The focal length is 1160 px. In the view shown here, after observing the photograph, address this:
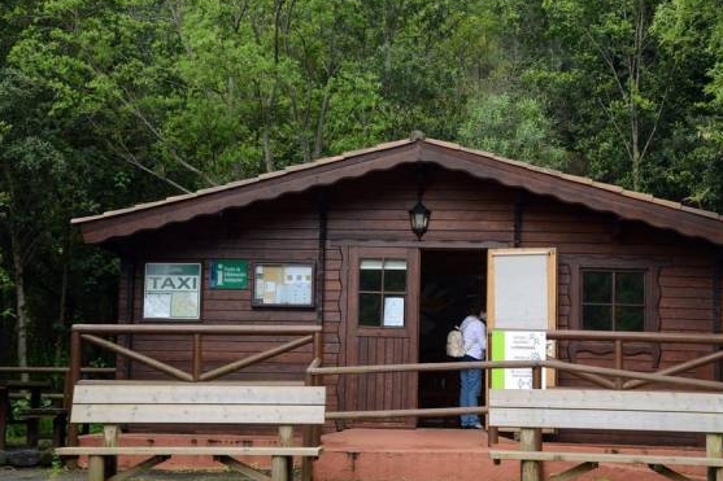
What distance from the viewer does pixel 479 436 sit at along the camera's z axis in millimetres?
13149

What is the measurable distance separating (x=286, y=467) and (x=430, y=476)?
2561 millimetres

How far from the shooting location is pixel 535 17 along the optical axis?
32.2 metres

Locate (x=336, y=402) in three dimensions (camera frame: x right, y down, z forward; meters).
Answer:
(-0.29, 1.92, 13.82)

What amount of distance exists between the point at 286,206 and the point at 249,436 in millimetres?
2756

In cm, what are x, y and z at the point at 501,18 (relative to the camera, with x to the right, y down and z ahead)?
(367, -582, 3043)

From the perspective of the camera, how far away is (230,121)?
83.2 feet

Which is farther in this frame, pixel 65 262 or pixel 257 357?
pixel 65 262

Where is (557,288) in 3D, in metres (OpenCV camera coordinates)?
(2.30, 0.56, 13.65)

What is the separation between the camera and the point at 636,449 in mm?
12694

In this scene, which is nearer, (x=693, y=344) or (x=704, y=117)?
(x=693, y=344)

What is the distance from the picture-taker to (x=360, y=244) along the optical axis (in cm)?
1396

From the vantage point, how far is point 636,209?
13.0 m

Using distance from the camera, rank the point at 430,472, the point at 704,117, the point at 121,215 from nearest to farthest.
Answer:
the point at 430,472 < the point at 121,215 < the point at 704,117

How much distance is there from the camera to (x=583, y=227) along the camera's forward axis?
1381 centimetres

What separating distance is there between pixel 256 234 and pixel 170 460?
2956 mm

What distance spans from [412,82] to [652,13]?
226 inches

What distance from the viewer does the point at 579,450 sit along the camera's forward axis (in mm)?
12654

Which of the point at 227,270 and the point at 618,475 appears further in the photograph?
the point at 227,270

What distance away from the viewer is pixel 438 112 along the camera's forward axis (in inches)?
1127

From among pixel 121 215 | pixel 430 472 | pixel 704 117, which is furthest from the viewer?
pixel 704 117

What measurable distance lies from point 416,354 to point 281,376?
5.35 feet

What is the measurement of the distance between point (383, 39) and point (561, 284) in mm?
16141
